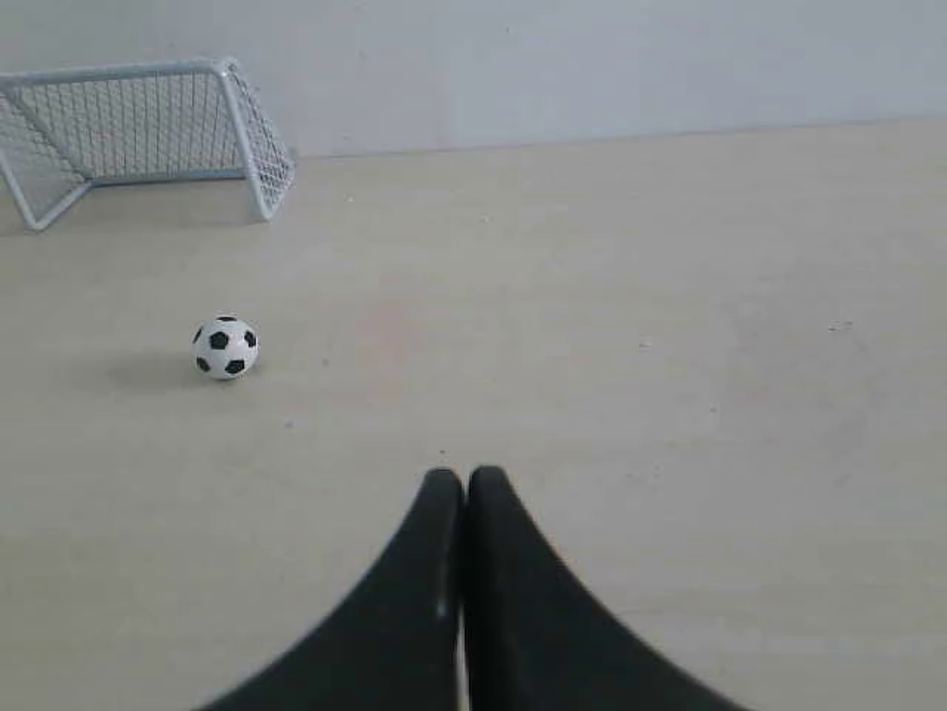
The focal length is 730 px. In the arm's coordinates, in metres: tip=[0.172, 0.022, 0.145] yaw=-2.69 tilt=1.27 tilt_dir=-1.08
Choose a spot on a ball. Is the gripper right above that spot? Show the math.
Ball: at (227, 348)
Going straight down, the gripper lands: below the image
Gap right in the image ~ -0.148 m
Gap up in the image ~ 0.235 m
Image right, in the arm's axes = (cos(yaw), sin(yaw)) = (cos(-2.69), sin(-2.69)) = (-0.900, -0.436)
Image up, in the arm's axes = (-sin(yaw), cos(yaw)) = (0.436, -0.900)
Move = gap right * image right + gap up * image up = -0.148 * (-0.900, -0.436) + 0.235 * (0.436, -0.900) = (0.236, -0.147) m
Target = tip + move = (0.172, 0.022) + (0.236, -0.147) = (0.408, -0.125) m
Length of the move = sqrt(0.236**2 + (-0.147)**2) = 0.278 m
Lined up (within 0.02 m)? 0.278 >= 0.02, so no
